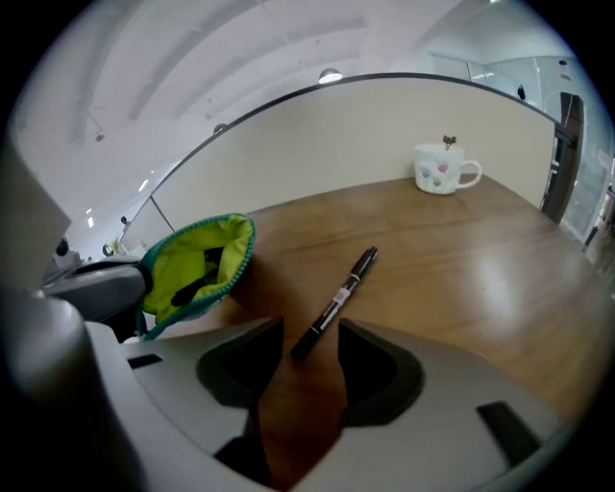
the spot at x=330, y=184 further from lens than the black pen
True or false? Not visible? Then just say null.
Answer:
true
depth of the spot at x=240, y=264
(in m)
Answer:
~0.101 m
